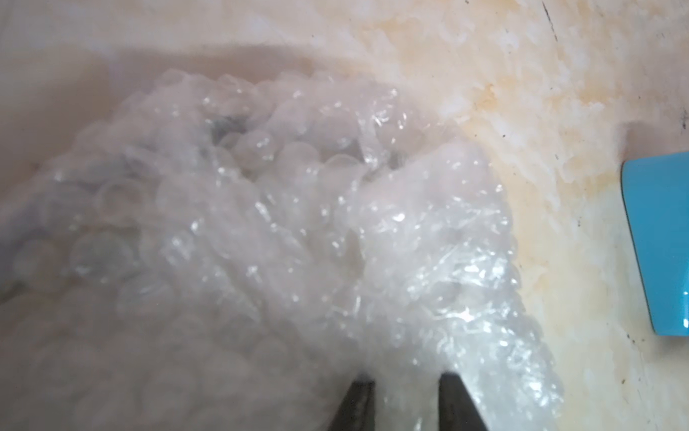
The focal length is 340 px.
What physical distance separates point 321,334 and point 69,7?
0.104 metres

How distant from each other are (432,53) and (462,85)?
0.019 m

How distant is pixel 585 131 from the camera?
17.4 centimetres

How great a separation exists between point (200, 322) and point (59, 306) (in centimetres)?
2.7

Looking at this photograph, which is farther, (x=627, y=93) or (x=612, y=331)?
(x=627, y=93)

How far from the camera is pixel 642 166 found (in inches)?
6.94

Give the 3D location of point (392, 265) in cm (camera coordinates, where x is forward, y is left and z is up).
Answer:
(9.3, -1.4, -1.3)

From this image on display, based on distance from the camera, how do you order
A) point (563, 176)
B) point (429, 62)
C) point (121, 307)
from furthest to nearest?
point (563, 176)
point (429, 62)
point (121, 307)

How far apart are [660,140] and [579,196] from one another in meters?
0.115

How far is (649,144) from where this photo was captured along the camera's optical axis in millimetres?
201

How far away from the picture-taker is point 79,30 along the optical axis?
10.0 cm

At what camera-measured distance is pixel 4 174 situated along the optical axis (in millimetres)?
91

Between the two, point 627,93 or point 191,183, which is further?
point 627,93

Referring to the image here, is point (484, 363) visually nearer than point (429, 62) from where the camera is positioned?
Yes

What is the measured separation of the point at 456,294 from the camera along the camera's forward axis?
9.7cm

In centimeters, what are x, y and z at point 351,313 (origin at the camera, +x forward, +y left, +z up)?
(8.9, -0.2, -2.4)

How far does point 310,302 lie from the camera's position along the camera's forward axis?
88 millimetres

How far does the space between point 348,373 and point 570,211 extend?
0.143 meters

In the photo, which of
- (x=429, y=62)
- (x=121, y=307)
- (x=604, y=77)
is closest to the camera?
(x=121, y=307)

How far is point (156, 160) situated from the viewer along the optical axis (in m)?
0.084

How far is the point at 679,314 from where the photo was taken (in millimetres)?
162

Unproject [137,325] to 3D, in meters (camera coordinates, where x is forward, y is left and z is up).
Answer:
(0.081, 0.043, -0.022)
